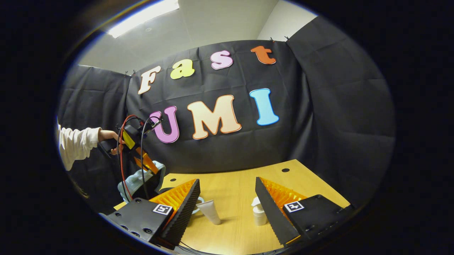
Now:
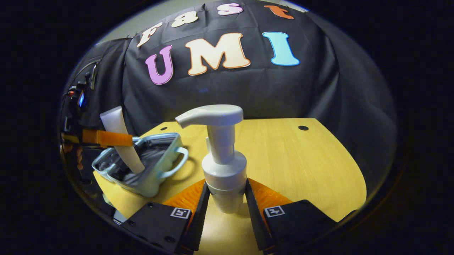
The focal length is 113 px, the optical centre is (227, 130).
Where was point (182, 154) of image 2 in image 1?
[199, 201]
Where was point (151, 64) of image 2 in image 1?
[157, 122]
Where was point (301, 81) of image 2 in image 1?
[281, 134]
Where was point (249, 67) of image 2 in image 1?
[240, 131]
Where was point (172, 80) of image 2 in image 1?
[179, 141]
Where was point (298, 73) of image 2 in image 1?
[278, 128]
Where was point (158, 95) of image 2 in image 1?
[165, 151]
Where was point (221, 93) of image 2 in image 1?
[220, 153]
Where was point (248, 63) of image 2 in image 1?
[240, 127]
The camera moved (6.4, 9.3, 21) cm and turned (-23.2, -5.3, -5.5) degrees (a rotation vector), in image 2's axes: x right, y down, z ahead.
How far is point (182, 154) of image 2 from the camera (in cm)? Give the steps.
Same point in image 1: (199, 201)
Lens distortion: too large to triangulate
Depth by eye ~ 41.3 cm
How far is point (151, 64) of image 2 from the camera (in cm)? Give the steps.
Same point in image 1: (157, 122)
Lens distortion: too large to triangulate
Depth by eye ~ 56.3 cm
